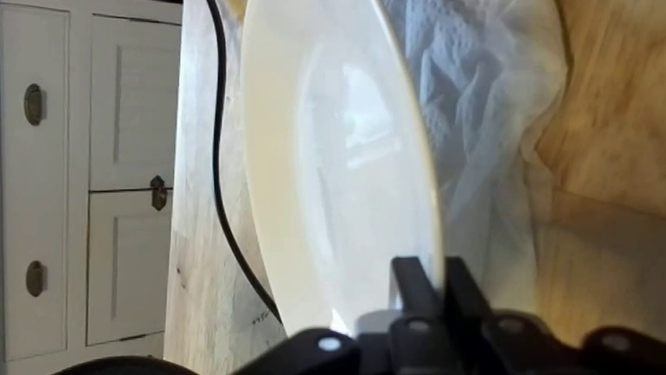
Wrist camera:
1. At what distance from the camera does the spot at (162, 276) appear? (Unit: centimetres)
150.8 centimetres
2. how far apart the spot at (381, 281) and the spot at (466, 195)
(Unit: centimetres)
4.5 centimetres
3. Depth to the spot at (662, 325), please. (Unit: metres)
0.191 metres
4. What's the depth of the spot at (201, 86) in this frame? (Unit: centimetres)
42.4 centimetres
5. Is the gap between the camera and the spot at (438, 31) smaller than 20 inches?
yes
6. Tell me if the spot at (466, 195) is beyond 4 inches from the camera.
yes
